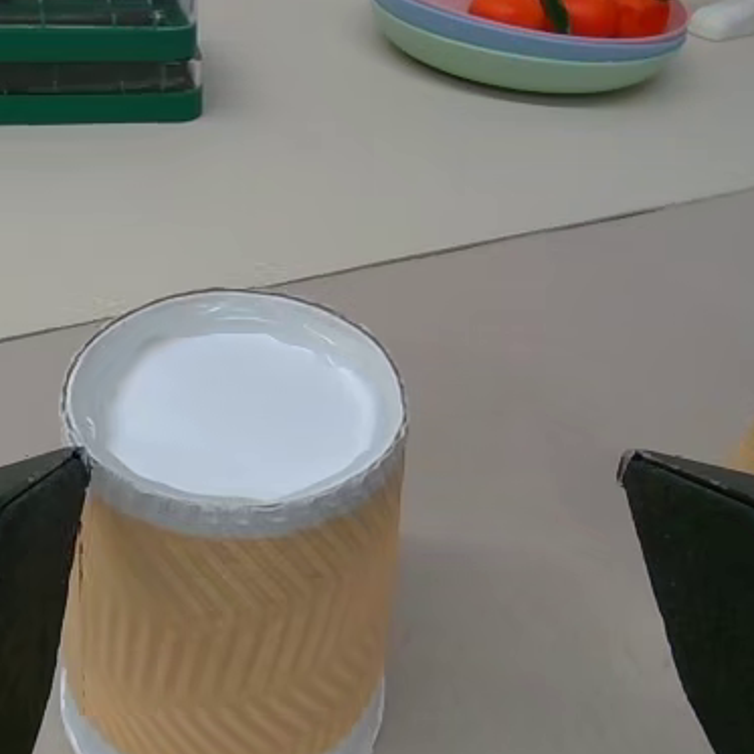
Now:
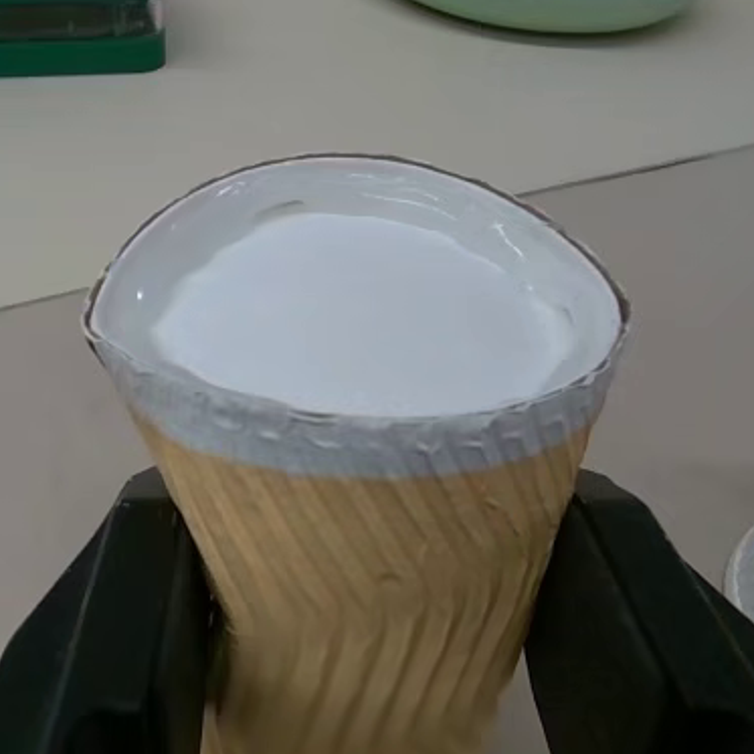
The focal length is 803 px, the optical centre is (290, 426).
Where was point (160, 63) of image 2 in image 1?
[197, 114]
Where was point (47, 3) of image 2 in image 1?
[102, 62]
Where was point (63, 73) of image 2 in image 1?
[113, 121]
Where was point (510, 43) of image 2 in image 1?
[503, 101]
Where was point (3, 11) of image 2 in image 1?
[64, 68]
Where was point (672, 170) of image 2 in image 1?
[635, 219]
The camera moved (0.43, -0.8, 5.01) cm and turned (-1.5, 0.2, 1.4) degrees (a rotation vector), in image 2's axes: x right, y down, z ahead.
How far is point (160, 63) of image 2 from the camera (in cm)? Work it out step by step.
In image 1: (197, 114)
Lens distortion: small
Without the rotation = (197, 114) rotated by (1.5, -0.2, -1.4) degrees = (185, 92)
Disparity in y = 92 - 63 = 29 px
Pixels from centre = 92 - 426 = -334 px
Depth = (focal length × move down - pixels from centre × move ahead) / disparity = (803 × (-0.8) - (-334) × 5.01) / 29 = (-642.4 - (-1673.34)) / 29 = 1030.94 / 29 = 35.5 cm
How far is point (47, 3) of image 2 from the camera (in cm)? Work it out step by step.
In image 1: (102, 62)
Lens distortion: too large to triangulate
Estimated depth ≈ 32.7 cm
